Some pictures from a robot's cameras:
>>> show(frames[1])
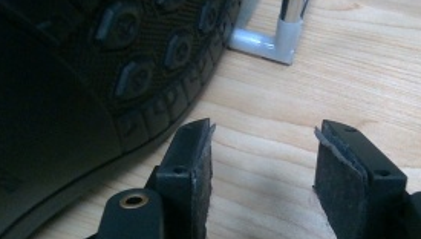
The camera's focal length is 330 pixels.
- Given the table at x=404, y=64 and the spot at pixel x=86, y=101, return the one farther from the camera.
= table at x=404, y=64
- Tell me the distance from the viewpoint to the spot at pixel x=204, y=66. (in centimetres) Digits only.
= 15.5
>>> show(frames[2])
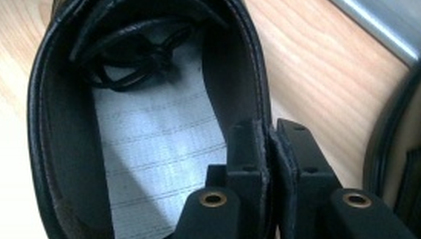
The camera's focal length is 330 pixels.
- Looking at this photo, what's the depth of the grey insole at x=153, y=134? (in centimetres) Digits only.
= 19.6
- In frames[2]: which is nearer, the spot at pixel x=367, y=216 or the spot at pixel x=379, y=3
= spot at pixel x=367, y=216
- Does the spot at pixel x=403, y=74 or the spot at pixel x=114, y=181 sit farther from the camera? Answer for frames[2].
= spot at pixel x=403, y=74
